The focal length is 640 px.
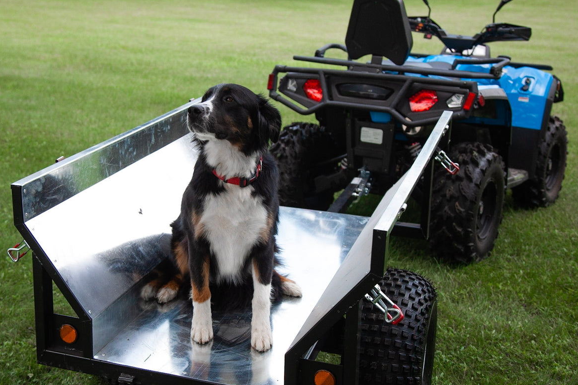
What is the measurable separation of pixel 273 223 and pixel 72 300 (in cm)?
95

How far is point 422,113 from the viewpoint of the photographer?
4000mm

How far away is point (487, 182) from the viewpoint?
14.2ft

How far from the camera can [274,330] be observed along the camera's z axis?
2.89m

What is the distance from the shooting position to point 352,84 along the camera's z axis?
4.28 m

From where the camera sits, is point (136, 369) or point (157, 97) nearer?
point (136, 369)

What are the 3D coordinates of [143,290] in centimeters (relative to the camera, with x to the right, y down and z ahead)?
(-70, 47, 304)

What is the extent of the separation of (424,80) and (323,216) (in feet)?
3.47

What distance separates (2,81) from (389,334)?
9.04 metres

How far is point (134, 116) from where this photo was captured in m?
7.92

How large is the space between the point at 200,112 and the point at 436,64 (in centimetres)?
278

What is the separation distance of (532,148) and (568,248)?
0.80 m

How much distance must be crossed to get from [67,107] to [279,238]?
218 inches

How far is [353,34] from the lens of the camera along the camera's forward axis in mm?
4446

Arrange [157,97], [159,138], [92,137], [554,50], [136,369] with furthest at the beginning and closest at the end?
[554,50] > [157,97] > [92,137] > [159,138] > [136,369]

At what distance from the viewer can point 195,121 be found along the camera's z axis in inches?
103

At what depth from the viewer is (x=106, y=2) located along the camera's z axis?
907 inches

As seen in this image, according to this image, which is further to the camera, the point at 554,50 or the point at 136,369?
the point at 554,50

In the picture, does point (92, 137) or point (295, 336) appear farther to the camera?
point (92, 137)

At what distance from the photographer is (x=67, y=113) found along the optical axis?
8017 millimetres

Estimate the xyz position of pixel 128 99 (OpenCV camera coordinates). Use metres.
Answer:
(-2.26, -1.31, 8.86)

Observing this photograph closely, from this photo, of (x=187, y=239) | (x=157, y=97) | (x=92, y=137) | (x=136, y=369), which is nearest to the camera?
(x=136, y=369)

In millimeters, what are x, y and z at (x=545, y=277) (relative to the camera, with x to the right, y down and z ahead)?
(1677, 554, 4241)
